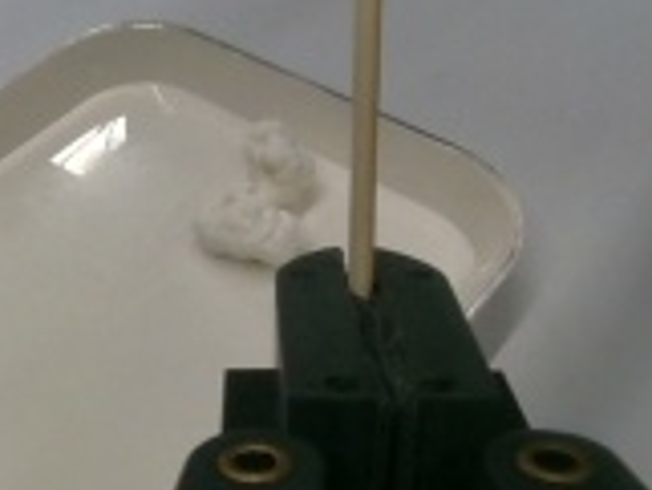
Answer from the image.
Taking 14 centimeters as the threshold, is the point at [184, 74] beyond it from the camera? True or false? true
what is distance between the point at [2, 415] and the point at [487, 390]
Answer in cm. approx 14.1 centimeters
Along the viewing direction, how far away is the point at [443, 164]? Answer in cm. Roughly 22.8 centimeters.
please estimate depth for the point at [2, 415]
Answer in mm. That's 190 millimeters.
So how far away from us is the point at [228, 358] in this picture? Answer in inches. It's about 7.9 inches away.
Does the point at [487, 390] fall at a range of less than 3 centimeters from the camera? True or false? false
